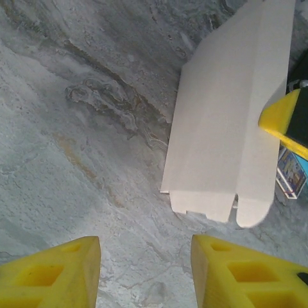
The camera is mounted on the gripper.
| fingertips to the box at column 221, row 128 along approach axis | 16.4 cm |
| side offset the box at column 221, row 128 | Right 7.5 cm |
